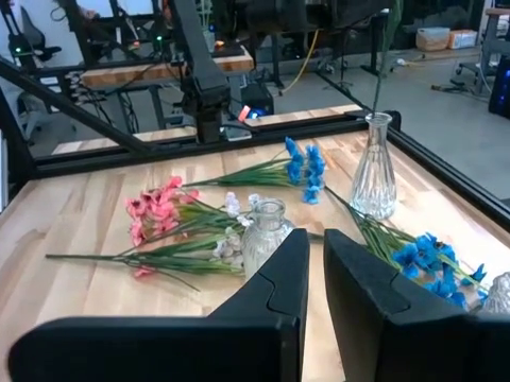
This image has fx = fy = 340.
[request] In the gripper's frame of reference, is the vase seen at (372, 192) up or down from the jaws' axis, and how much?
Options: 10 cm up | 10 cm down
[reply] 10 cm down
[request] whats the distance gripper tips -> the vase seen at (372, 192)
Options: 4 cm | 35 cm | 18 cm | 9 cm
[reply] 35 cm
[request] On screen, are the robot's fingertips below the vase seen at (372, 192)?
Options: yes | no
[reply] yes
